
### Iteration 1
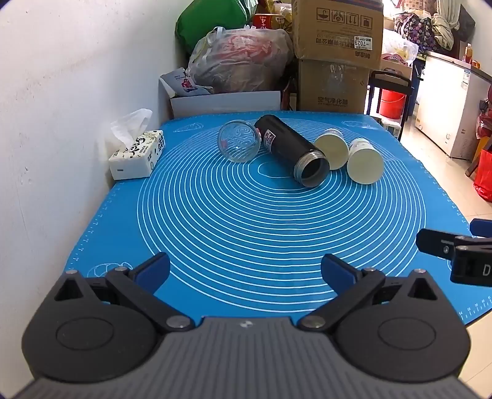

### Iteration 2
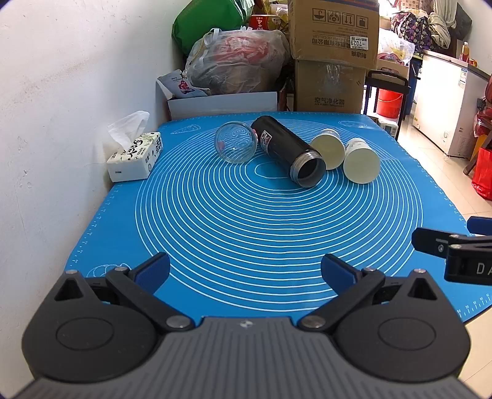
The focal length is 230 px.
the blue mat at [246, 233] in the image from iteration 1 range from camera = 30.5 centimetres
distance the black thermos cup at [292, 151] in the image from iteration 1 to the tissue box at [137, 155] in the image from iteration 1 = 28.8 centimetres
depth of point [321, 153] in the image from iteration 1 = 34.1 centimetres
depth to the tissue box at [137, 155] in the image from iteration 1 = 40.0 centimetres
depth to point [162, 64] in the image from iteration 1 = 63.1 centimetres
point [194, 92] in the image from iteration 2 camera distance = 65.5 centimetres
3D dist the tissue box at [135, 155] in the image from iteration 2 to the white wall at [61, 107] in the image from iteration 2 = 18.0 centimetres
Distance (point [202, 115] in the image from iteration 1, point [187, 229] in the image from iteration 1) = 49.0 centimetres
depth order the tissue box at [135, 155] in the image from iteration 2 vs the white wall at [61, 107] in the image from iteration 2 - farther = the tissue box
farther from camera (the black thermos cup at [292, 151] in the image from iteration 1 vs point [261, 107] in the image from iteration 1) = point [261, 107] in the image from iteration 1
